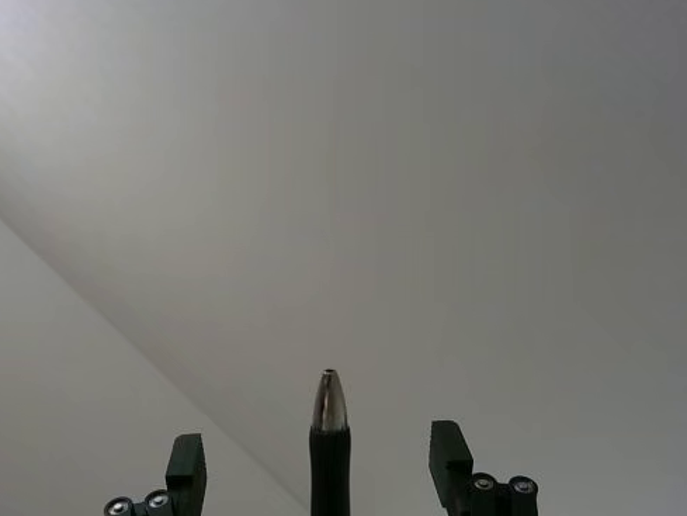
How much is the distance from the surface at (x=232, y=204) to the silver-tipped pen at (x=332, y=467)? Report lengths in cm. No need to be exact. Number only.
35
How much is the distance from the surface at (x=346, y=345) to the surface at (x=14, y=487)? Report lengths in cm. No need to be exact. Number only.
52
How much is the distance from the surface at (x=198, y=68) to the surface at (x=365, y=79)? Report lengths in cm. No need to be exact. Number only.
14
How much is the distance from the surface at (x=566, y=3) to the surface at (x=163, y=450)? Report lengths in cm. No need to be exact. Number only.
76
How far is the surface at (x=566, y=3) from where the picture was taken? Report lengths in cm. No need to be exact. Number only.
24
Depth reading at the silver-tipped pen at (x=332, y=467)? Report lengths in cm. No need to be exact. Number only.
14
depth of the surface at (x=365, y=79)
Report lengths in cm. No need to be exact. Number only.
32
